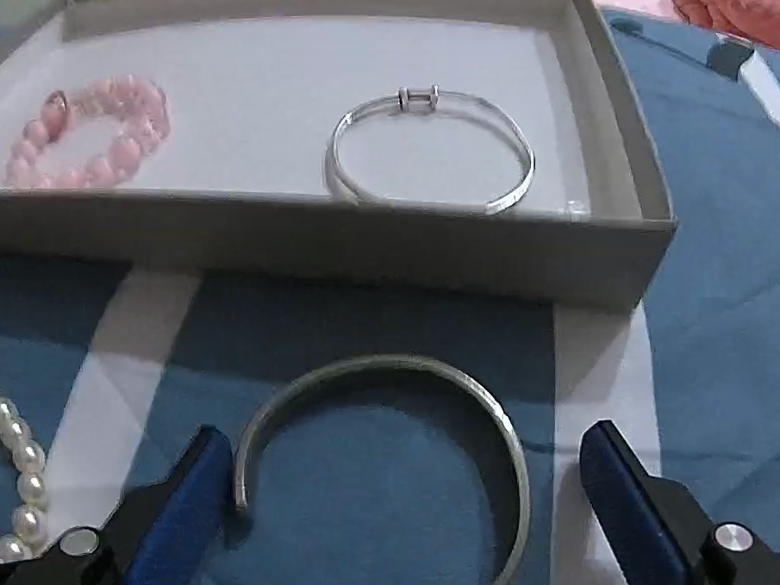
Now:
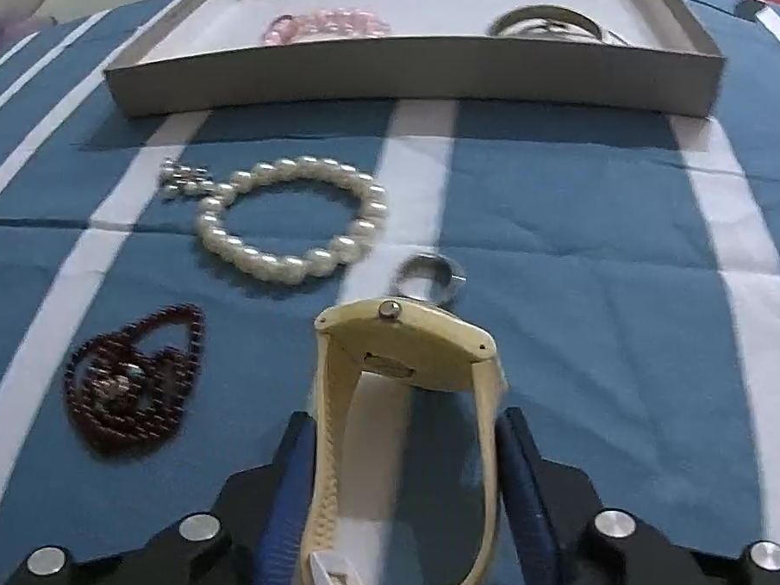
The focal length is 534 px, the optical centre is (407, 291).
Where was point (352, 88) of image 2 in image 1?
[69, 248]
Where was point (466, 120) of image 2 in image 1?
[197, 324]
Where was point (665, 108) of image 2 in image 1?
[557, 297]
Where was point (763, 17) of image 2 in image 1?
[748, 73]
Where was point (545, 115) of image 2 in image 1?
[328, 315]
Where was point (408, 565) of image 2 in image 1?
out of view
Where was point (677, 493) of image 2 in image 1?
out of view
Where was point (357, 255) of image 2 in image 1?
hidden
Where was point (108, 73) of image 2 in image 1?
out of view
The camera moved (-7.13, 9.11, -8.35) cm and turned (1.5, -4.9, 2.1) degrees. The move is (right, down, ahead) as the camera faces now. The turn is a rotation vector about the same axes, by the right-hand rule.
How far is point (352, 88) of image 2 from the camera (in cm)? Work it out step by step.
Same point in image 1: (69, 248)
Lens distortion: too large to triangulate
Depth ≈ 24.1 cm
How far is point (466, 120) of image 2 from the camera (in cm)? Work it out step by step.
Same point in image 1: (197, 324)
Lens distortion: too large to triangulate
Depth ≈ 22.8 cm
